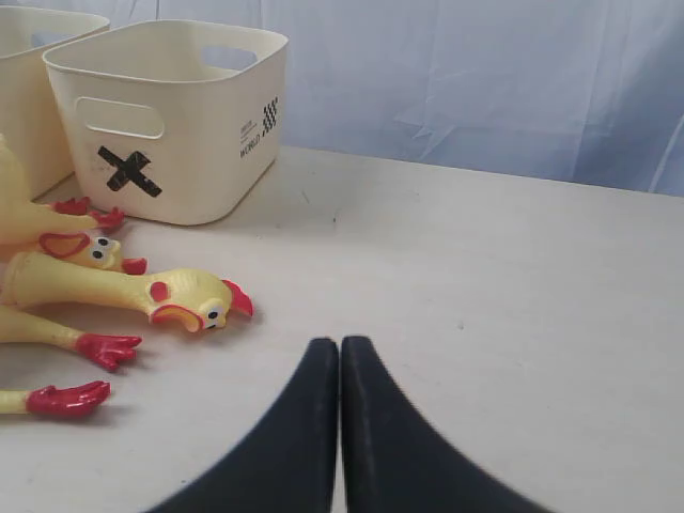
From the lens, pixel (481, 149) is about 77.5 cm away.
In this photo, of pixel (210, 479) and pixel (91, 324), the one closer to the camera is pixel (210, 479).
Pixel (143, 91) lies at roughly 43.4 cm from the camera.
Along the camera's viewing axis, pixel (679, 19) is 64.2 cm out.
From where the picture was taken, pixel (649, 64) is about 67.4 cm away.
